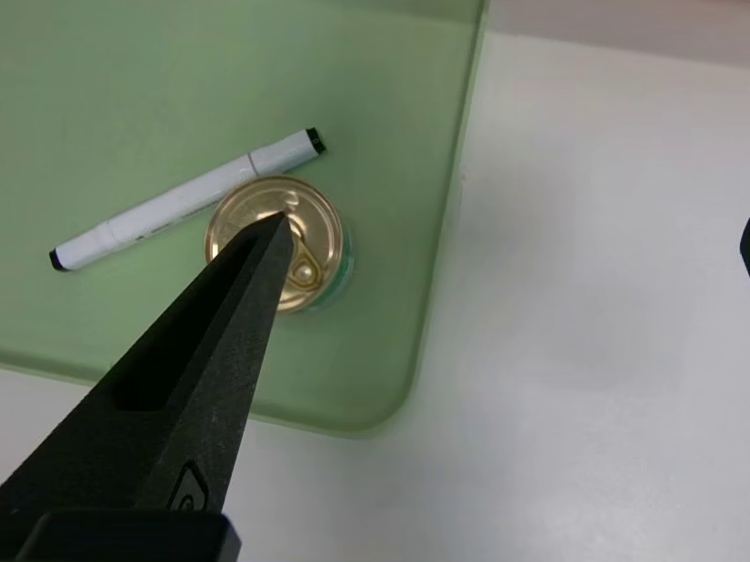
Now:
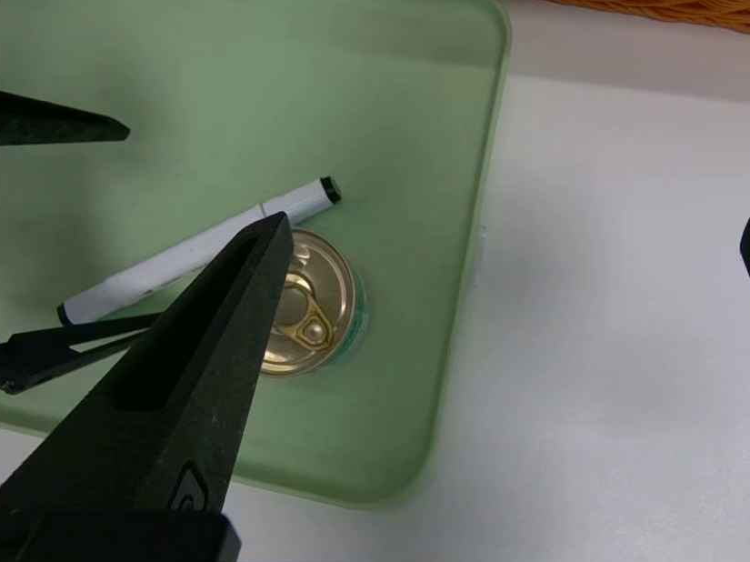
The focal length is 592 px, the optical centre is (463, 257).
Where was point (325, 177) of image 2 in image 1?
[310, 128]
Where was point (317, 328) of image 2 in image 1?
[307, 270]
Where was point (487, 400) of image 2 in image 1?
[465, 338]
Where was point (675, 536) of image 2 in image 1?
[635, 458]
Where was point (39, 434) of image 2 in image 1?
[36, 373]
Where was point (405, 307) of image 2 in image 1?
[388, 253]
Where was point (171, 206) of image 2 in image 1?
[158, 156]
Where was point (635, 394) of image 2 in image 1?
[601, 332]
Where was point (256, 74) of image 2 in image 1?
[240, 25]
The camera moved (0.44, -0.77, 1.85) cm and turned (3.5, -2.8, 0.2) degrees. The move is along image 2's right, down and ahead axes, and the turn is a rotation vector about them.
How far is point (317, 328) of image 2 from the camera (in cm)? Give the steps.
In image 1: (307, 270)
Lens distortion: small
With the camera's turn undone = (307, 270) rotated by (-3.5, 2.8, -0.2) degrees = (337, 306)
Shift in y = 306 - 328 = -22 px
Pixels from centre = 306 - 257 = 49 px
Depth = (focal length * move down - pixels from centre * move ahead) / shift = (592 * (-0.77) - 49 * 1.85) / (-22) = (-455.84 - 90.65) / (-22) = -546.49 / (-22) = 24.8 cm
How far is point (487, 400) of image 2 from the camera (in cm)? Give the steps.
In image 1: (465, 338)
Lens distortion: small
With the camera's turn undone = (465, 338) rotated by (-3.5, 2.8, -0.2) degrees = (494, 375)
Shift in y = 375 - 400 = -25 px
Pixels from centre = 375 - 257 = 118 px
Depth = (focal length * move down - pixels from centre * move ahead) / shift = (592 * (-0.77) - 118 * 1.85) / (-25) = (-455.84 - 218.3) / (-25) = -674.14 / (-25) = 27.0 cm
